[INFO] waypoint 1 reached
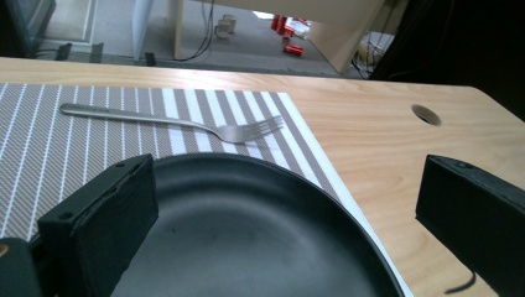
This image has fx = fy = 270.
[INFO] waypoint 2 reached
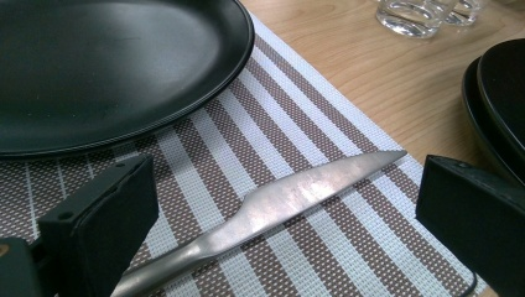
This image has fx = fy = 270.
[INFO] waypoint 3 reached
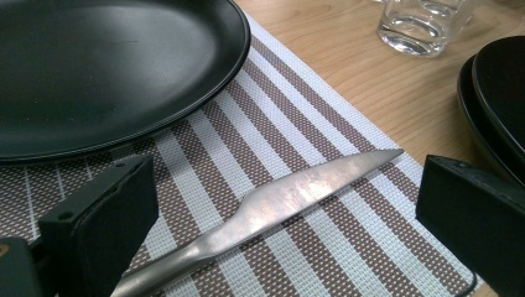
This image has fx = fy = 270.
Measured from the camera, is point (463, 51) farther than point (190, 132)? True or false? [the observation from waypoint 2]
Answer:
True
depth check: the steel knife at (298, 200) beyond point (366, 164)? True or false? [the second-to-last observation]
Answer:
False
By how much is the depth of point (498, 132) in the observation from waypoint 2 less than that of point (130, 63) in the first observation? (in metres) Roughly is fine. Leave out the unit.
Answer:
1.23
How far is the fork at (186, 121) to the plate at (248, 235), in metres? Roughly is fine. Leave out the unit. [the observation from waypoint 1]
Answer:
0.12
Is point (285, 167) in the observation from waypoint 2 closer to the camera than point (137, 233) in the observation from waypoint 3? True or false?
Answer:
False
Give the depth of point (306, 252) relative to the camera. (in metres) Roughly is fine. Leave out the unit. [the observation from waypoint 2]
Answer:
0.12
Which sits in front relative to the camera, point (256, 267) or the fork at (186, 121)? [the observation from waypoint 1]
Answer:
point (256, 267)
